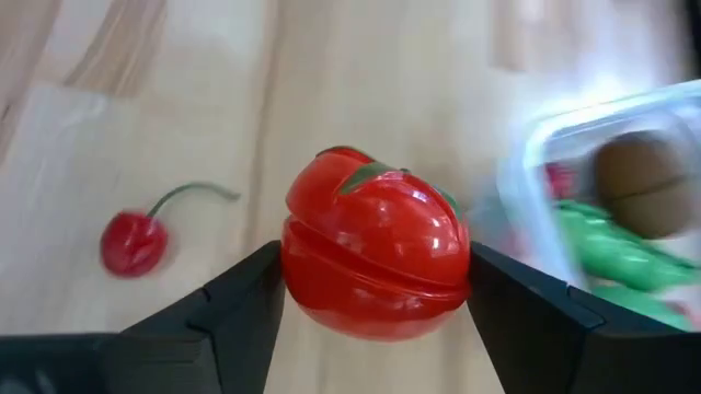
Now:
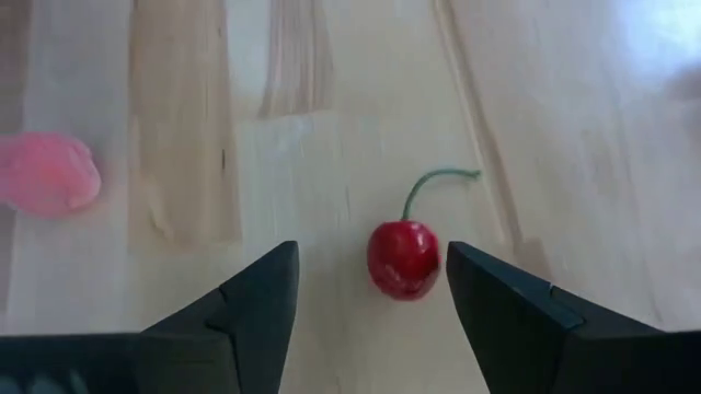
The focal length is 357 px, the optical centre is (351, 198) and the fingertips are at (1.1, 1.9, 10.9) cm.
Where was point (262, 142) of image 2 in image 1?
[56, 106]
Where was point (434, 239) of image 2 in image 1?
[165, 235]
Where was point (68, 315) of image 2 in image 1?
out of view
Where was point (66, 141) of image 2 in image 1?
out of view
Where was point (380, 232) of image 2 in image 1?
[121, 220]
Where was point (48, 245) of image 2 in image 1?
out of view
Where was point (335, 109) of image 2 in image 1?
[137, 101]
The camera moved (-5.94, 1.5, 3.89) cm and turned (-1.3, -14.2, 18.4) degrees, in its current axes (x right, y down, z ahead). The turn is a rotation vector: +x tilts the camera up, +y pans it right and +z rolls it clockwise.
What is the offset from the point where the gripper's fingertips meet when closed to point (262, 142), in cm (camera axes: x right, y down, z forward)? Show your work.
Same point in image 1: (56, 106)
Lens distortion: small
Without the rotation = (56, 106) rotated by (1.3, 14.2, -18.4) degrees = (168, 183)
Disparity in x = 168 − 262 = -94 px
Pixels from centre = 168 − 351 = -183 px
Depth = (focal length × move right − pixels from centre × move ahead) / disparity = (357 × (-5.94) − (-183) × 3.89) / (-94) = (-2120.58 − (-711.87)) / (-94) = -1408.71 / (-94) = 15.0 cm
Right of the camera = (x − centre x) × depth / focal length = (262 − 351) × 15.0 / 357 = -3.7 cm
Down from the camera = (y − centre y) × depth / focal length = (142 − 198) × 15.0 / 357 = -2.4 cm
Offset = (right, down, depth) − fingertips = (-3.7, -2.4, 15.0) − (1.1, 1.9, 10.9) = (-4.8, -4.3, 4.1) cm
Between the fingers? no
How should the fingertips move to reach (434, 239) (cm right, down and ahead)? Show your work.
Same point in image 1: (165, 235)
Lens distortion: small
Without the rotation = (165, 235) rotated by (1.3, 14.2, -18.4) degrees = (283, 263)
Disparity in x = 283 − 434 = -151 px
Pixels from centre = 283 − 351 = -68 px
Depth = (focal length × move right − pixels from centre × move ahead) / disparity = (357 × (-5.94) − (-68) × 3.89) / (-151) = (-2120.58 − (-264.52)) / (-151) = -1856.06 / (-151) = 12.3 cm
Right of the camera = (x − centre x) × depth / focal length = (434 − 351) × 12.3 / 357 = 2.9 cm
Down from the camera = (y − centre y) × depth / focal length = (239 − 198) × 12.3 / 357 = 1.4 cm
Offset = (right, down, depth) − fingertips = (2.9, 1.4, 12.3) − (1.1, 1.9, 10.9) = (1.8, -0.5, 1.4) cm
Between the fingers? maybe
